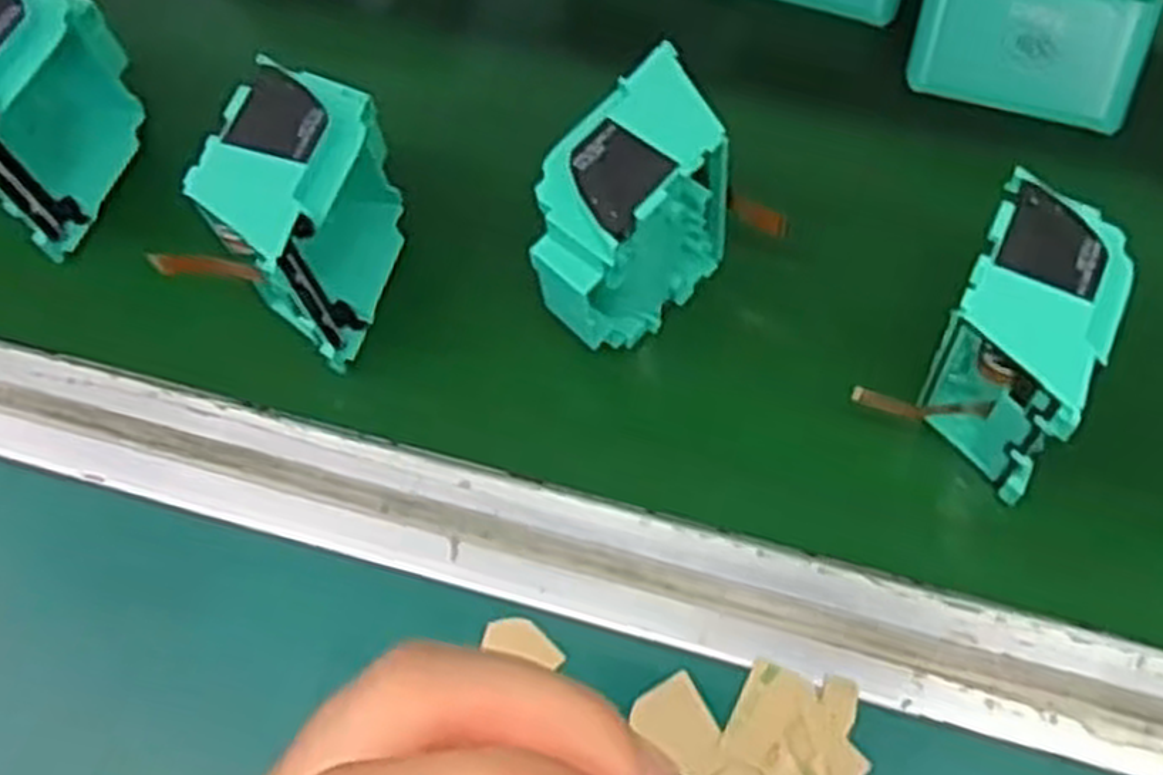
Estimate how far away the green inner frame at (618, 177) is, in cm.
36.6
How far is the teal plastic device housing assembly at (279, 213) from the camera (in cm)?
37.5
